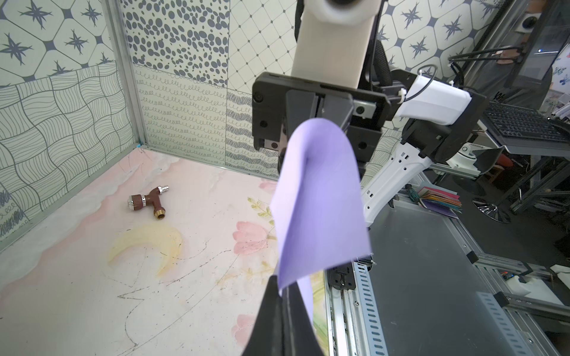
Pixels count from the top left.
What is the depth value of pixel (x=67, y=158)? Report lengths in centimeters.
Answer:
54.7 centimeters.
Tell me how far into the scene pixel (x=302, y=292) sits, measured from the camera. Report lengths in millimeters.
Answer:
85 millimeters.
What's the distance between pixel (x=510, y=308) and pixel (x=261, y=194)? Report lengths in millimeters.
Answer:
777 millimeters.
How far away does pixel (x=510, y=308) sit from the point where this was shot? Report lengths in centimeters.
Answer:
55.7 centimeters.
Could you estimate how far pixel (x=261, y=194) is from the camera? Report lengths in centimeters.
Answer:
70.1 centimeters.
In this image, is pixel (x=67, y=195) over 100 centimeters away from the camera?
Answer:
Nope.
